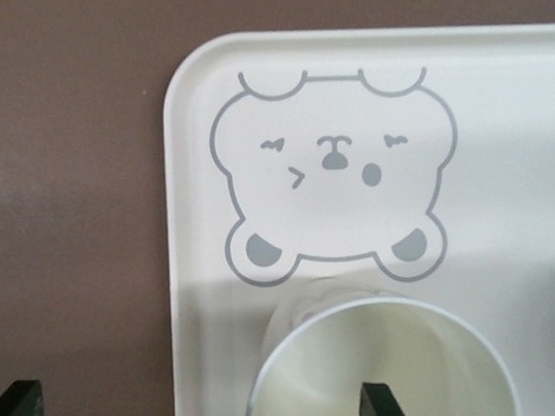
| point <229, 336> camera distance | 22.9 cm. |
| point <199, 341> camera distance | 22.8 cm. |
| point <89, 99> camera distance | 22.4 cm. |
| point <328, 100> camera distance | 22.9 cm. |
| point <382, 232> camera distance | 23.3 cm. |
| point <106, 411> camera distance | 23.0 cm. |
